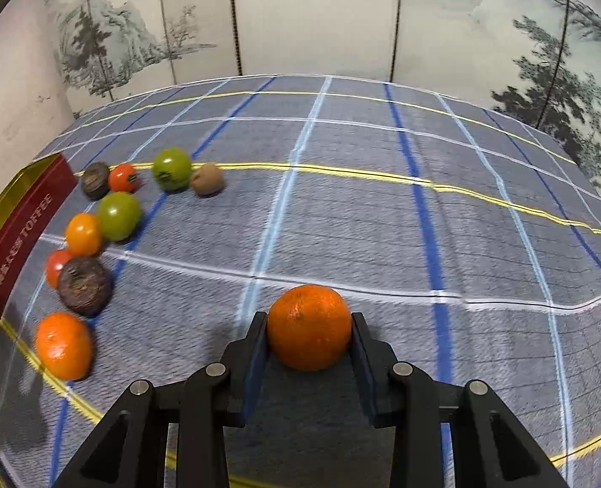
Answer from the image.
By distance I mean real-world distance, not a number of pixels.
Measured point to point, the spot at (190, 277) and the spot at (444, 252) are 6.4 in apart.
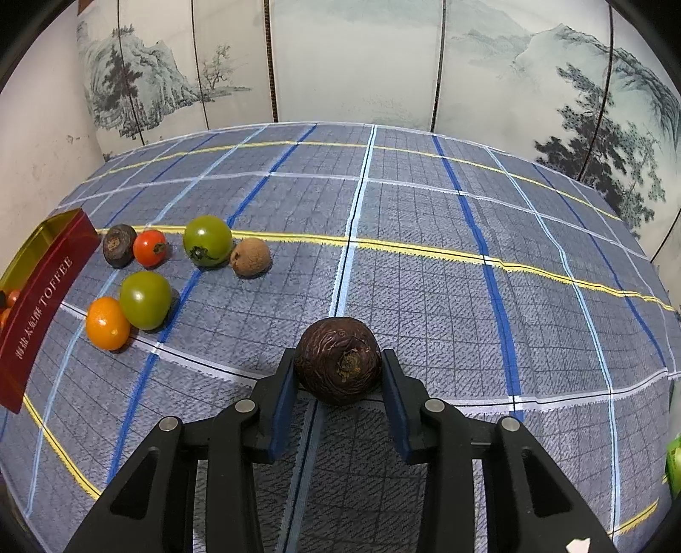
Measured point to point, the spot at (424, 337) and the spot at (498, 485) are 3.8 in apart.
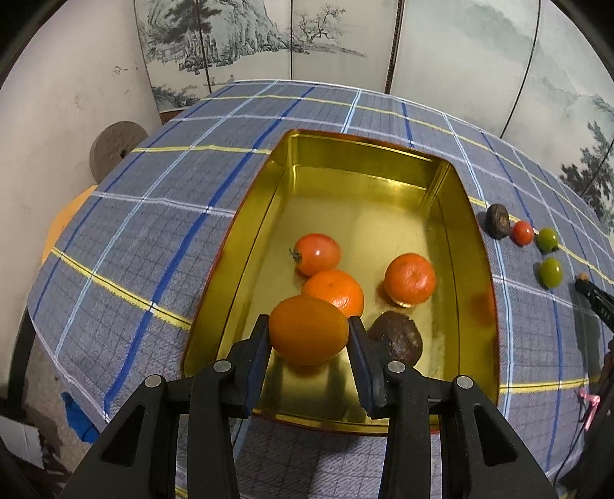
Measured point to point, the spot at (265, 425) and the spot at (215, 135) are 14.4 in apart.
